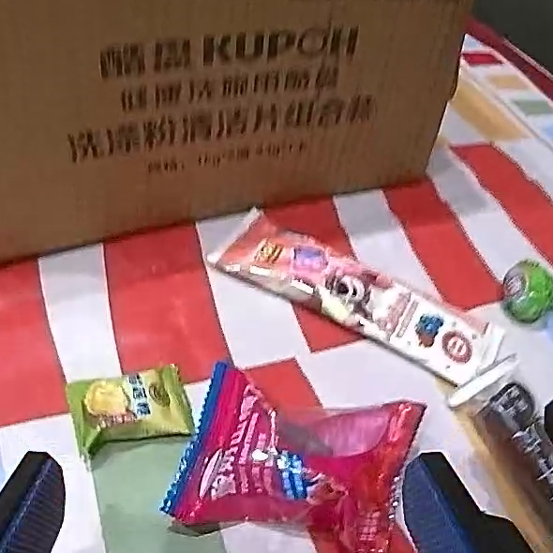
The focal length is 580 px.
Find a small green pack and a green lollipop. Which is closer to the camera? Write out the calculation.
Small green pack: pixel (127, 409), depth ≈ 18.9 cm
Green lollipop: pixel (530, 292), depth ≈ 22.6 cm
Comparison: 18.9 < 22.6
Answer: small green pack
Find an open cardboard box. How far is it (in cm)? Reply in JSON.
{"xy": [184, 50], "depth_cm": 19.5}
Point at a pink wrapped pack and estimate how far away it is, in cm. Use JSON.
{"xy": [295, 460], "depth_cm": 16.4}
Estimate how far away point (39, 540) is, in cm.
10.0
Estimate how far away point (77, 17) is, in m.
0.171
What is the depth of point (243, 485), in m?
0.168
